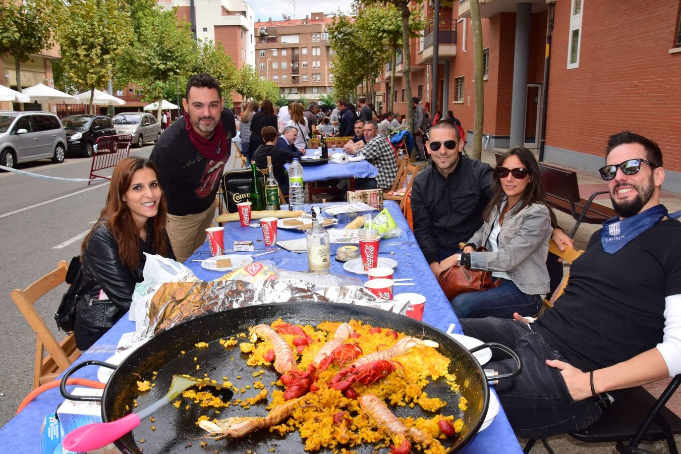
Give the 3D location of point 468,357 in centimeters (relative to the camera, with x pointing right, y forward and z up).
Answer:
(39, 147, -40)

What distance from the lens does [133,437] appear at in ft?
4.21

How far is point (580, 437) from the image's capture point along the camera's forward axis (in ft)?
7.20

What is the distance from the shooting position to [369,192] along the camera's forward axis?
4.63 m

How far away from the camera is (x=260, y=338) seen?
1.87 m

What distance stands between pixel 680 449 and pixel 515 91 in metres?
18.1

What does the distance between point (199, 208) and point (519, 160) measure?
2.93 metres

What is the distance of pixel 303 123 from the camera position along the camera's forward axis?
490 inches

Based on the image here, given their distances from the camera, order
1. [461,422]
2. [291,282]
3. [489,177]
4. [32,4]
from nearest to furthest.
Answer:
1. [461,422]
2. [291,282]
3. [489,177]
4. [32,4]

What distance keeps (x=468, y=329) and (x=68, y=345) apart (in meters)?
2.40

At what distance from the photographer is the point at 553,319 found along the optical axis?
101 inches

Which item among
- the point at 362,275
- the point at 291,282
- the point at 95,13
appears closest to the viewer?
the point at 291,282

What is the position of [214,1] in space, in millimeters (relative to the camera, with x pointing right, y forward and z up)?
(-20480, 77375, 36504)

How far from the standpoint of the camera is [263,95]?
79.1 m

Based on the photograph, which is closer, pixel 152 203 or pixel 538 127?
pixel 152 203

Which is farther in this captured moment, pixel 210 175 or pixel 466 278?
pixel 210 175

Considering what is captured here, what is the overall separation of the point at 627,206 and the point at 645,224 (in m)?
0.16

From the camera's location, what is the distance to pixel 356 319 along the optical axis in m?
1.96

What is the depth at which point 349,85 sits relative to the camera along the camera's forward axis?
47500 millimetres

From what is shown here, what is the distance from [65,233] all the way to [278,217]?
5.79 m

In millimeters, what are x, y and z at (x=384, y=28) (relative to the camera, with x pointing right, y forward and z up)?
(1979, 21656, 9004)

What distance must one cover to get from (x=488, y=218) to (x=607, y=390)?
198cm

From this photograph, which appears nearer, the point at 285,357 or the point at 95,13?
the point at 285,357
